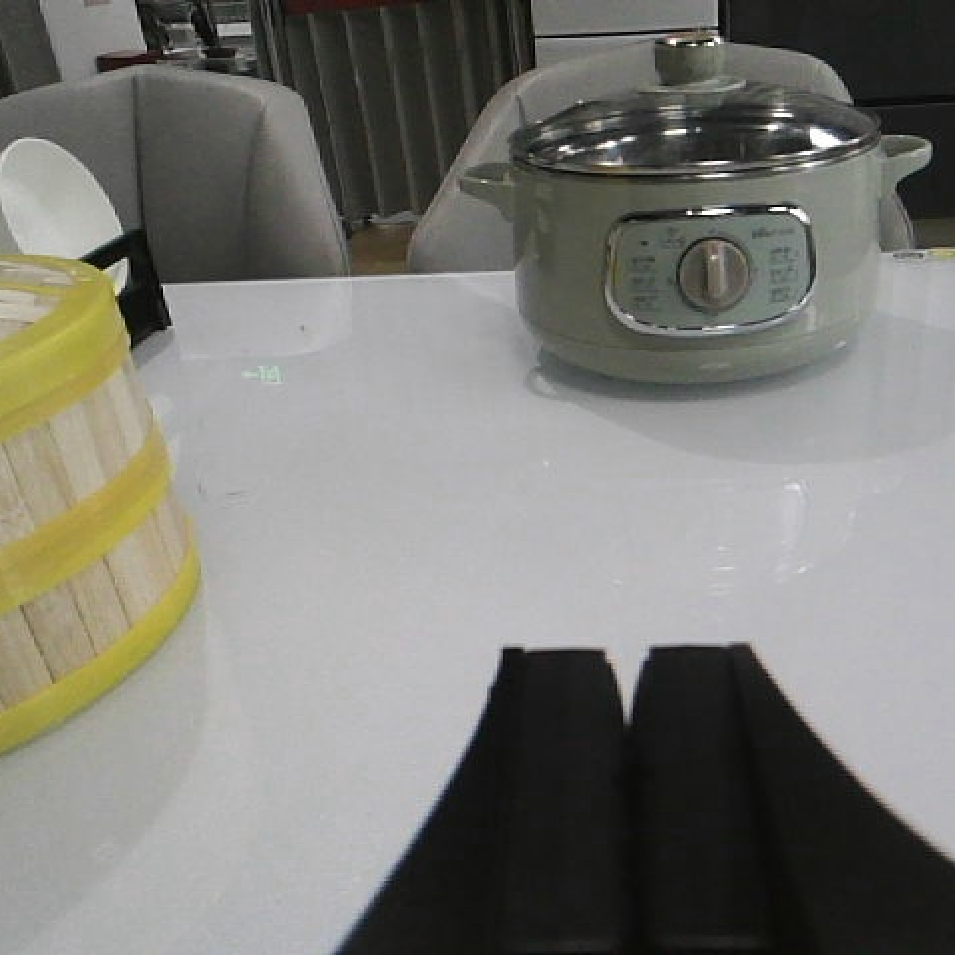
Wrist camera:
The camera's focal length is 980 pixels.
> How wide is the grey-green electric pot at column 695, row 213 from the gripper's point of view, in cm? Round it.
25
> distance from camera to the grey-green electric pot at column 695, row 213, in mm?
535
